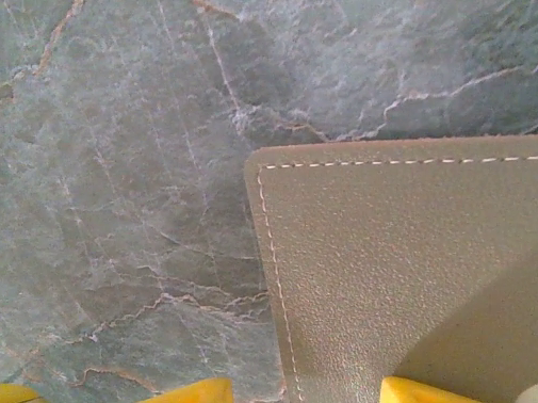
Question: What's the spacing between the jaw tips and the card holder located at column 418, row 264?
Answer: ~3.9 centimeters

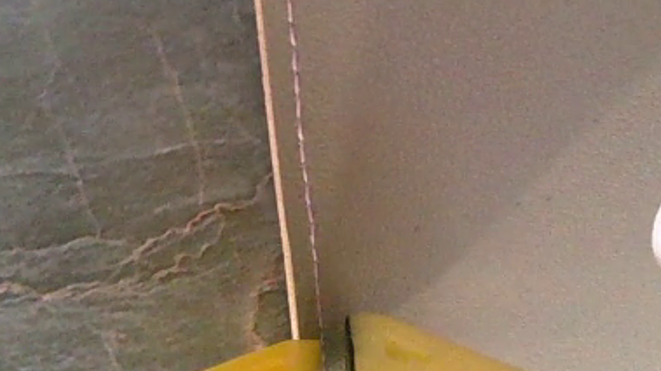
Question: What's the spacing between the jaw tips and the card holder located at column 508, row 79?
Answer: ~4.4 centimeters

